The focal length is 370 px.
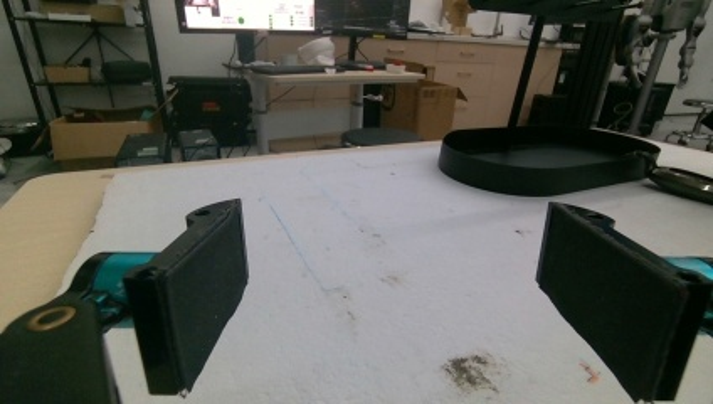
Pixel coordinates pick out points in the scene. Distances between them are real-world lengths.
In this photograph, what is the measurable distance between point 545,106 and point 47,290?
3048mm

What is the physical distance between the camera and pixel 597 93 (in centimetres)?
217.7

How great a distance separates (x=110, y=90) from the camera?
265.4 cm

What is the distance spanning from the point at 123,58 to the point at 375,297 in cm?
341.5

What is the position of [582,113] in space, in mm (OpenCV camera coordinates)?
(1405, -552, 2254)

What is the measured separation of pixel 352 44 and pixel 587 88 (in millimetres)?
1443

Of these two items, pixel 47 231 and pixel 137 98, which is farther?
pixel 137 98

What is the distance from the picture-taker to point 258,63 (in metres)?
1.701

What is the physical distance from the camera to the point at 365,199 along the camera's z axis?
1.134 ft

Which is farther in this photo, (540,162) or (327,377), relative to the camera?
(540,162)

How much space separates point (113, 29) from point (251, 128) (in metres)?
1.522

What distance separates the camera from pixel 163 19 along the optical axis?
2.675 metres

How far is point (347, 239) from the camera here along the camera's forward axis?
273mm

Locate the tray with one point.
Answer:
(538, 165)

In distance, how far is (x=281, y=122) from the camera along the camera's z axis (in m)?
1.979

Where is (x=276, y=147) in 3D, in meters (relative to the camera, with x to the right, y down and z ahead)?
(-0.442, -0.304, 2.017)

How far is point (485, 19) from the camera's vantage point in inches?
116.29

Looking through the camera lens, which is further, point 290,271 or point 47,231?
point 47,231
